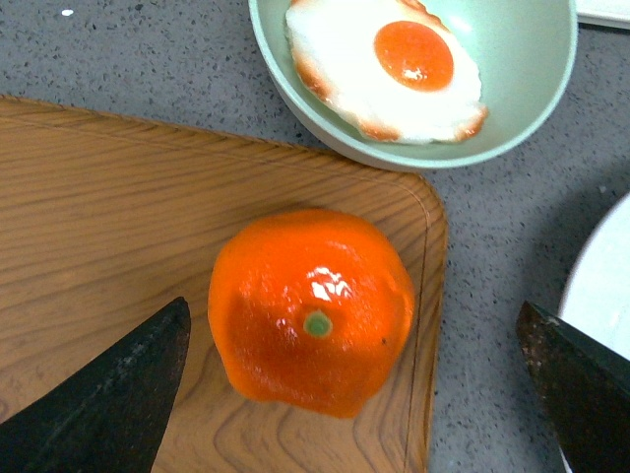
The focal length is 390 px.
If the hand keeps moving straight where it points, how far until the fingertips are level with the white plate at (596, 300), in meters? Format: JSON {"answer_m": 0.062}
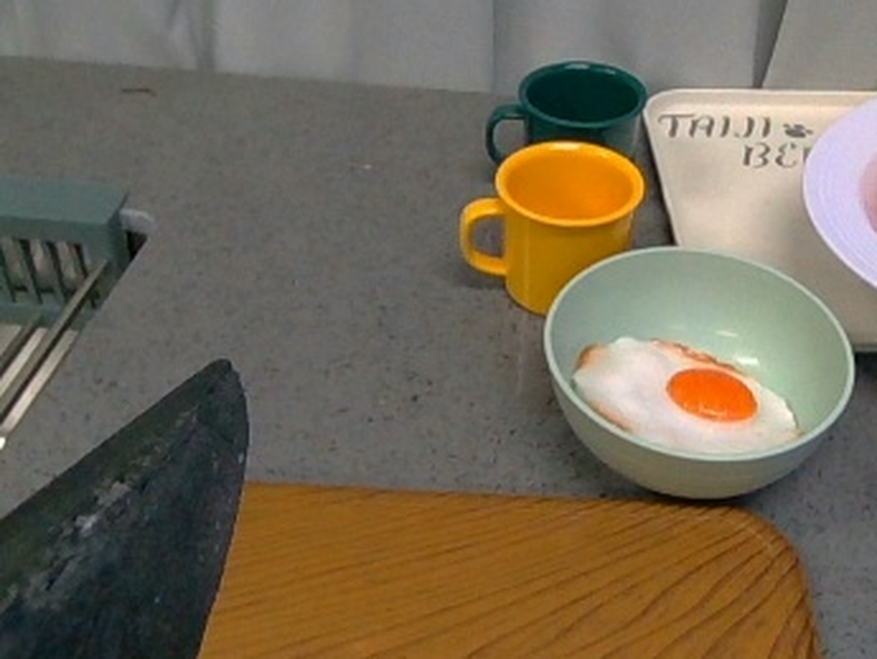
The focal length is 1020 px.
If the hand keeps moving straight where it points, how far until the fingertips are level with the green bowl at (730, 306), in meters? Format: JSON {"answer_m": 0.334}
